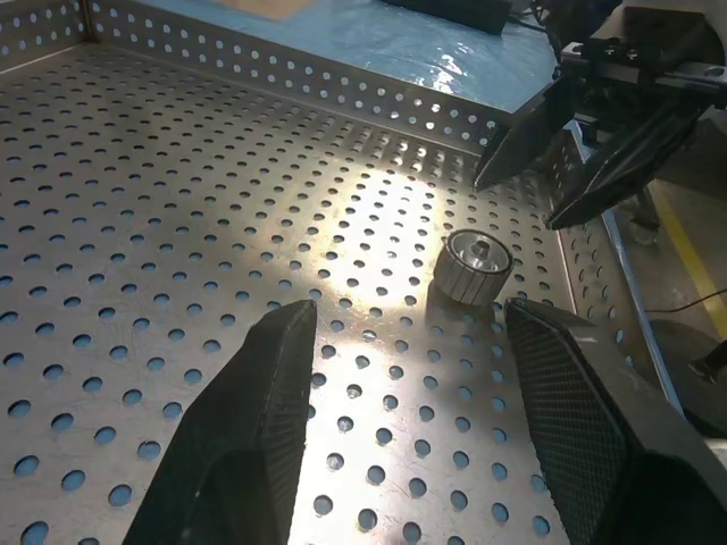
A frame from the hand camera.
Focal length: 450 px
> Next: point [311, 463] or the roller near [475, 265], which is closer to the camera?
Point [311, 463]
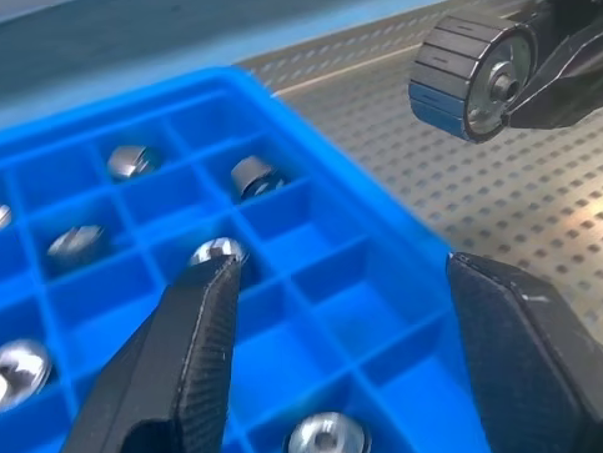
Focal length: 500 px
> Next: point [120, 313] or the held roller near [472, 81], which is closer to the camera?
The held roller near [472, 81]
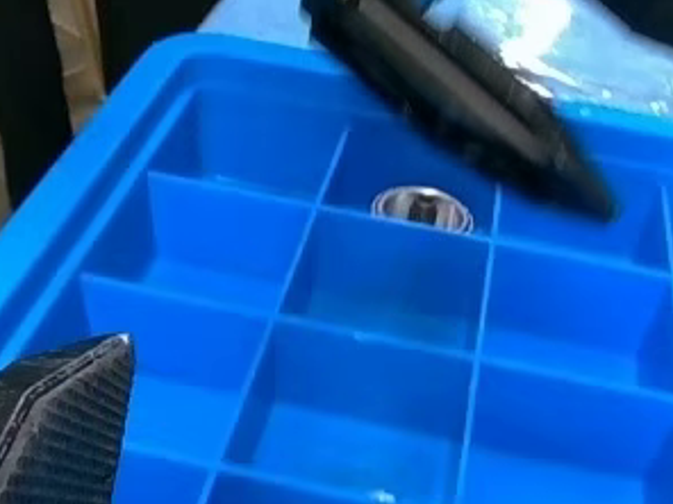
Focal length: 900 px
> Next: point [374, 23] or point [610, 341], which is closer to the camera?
Point [374, 23]
